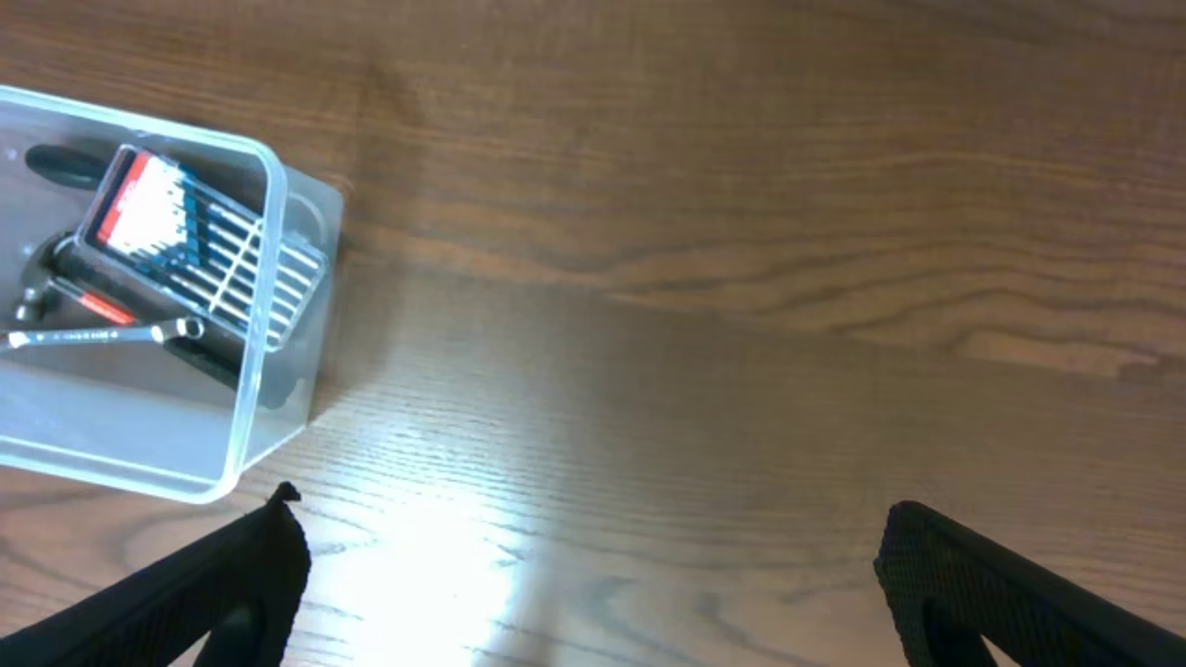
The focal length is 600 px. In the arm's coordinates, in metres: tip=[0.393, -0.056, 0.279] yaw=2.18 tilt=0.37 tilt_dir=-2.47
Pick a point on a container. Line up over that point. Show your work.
Container: pixel (121, 419)
Going straight down, the gripper lands at: (601, 359)
Gap right in the picture ~ -0.323 m
Gap up in the picture ~ -0.044 m
Picture right, in the arm's axes = (cos(yaw), sin(yaw)) = (cos(2.18), sin(2.18)) = (-0.572, 0.820)
Picture up, in the arm's axes = (-sin(yaw), cos(yaw)) = (-0.820, -0.572)
Move = gap right * picture right + gap up * picture up = -0.323 * (-0.572, 0.820) + (-0.044) * (-0.820, -0.572) = (0.221, -0.240) m
Goal = tip + move = (0.393, -0.056) + (0.221, -0.240) = (0.614, -0.296) m
Distance to move = sqrt(0.221**2 + (-0.240)**2) = 0.326 m
Lined up to begin with (within 0.02 m)? 0.326 >= 0.02, so no
